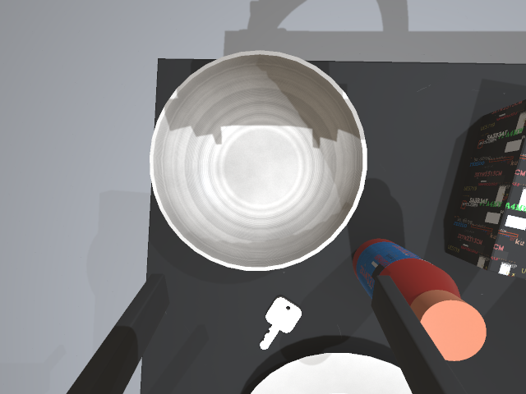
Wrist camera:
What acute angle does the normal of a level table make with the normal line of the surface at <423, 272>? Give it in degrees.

Approx. 65°

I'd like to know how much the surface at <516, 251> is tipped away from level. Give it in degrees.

Approx. 0°

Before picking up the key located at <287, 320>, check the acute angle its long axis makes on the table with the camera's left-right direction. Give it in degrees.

Approx. 59°

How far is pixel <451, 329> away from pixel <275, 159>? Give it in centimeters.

Approx. 17.1 centimeters

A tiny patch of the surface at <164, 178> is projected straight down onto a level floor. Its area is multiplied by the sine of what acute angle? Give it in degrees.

Approx. 24°

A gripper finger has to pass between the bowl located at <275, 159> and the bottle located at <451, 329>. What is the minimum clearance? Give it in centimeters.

Approx. 3.2 centimeters

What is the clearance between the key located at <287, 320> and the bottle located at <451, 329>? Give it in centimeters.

Approx. 6.0 centimeters

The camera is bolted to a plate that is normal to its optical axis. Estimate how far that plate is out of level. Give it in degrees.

Approx. 7°

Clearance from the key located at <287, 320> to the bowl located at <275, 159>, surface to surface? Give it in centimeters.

Approx. 5.5 centimeters

